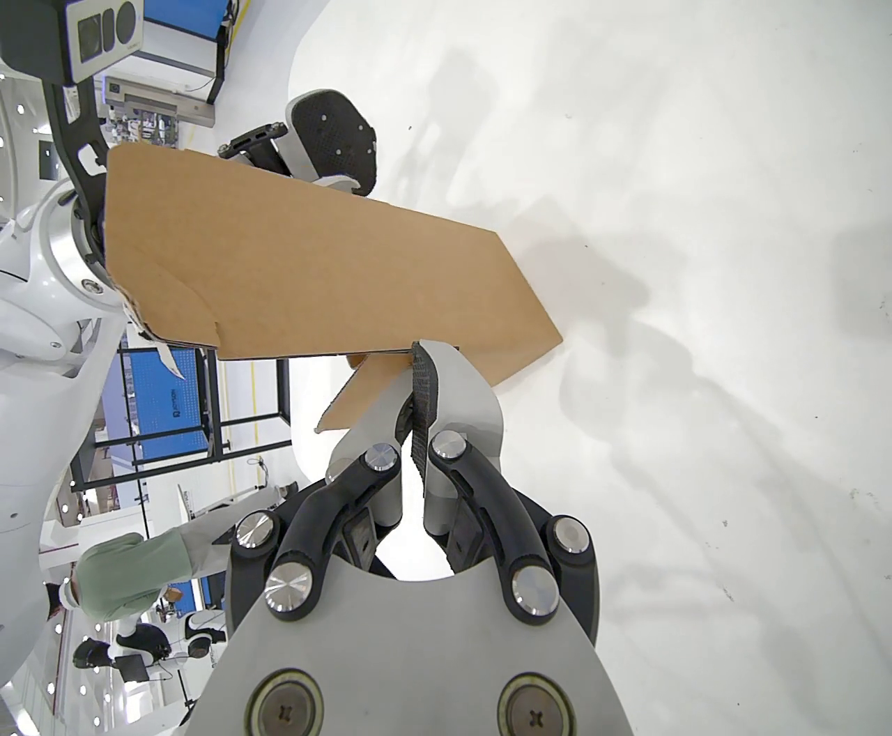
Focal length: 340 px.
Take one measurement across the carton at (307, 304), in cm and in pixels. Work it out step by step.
Actual size ~ 17.2 cm
Edge pixels: (106, 250), (528, 364)
Apparent size = sqrt((528 - 106)**2 + (364 - 250)**2) = 437 px
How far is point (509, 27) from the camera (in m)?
0.18
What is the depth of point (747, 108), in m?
0.11
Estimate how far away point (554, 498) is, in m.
0.19
